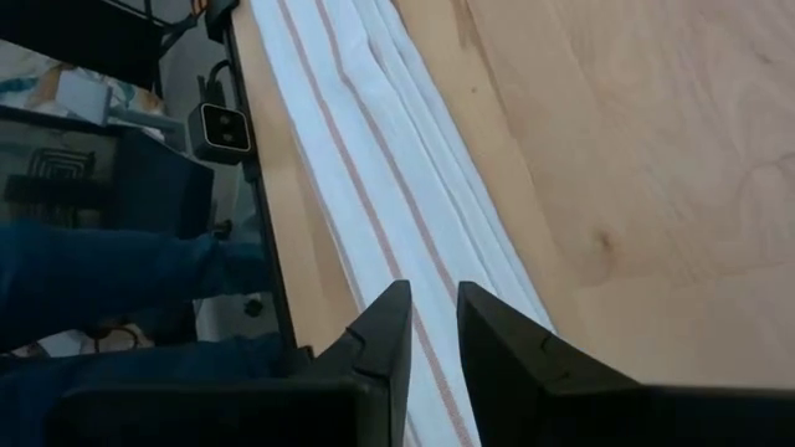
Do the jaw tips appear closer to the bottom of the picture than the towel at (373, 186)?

yes

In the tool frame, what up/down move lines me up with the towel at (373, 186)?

2.5 cm down

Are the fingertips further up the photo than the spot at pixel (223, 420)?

yes

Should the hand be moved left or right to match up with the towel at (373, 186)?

left

